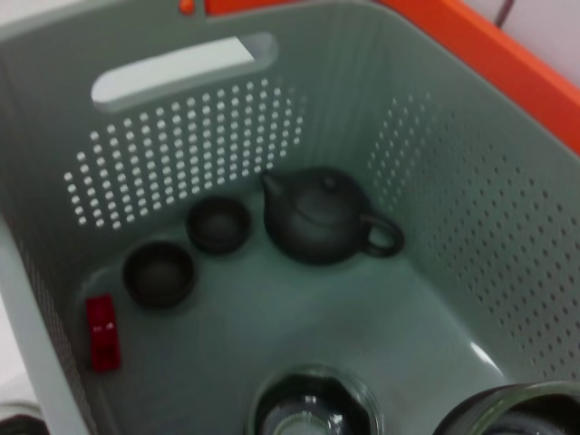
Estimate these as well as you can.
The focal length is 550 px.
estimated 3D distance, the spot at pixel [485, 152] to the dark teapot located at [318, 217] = 5 inches
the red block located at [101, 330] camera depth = 14 inches
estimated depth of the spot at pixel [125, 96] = 12 inches
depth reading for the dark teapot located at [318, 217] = 15 inches
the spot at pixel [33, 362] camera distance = 8 inches
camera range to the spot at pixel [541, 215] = 12 inches
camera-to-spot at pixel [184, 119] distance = 13 inches
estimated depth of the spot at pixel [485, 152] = 13 inches
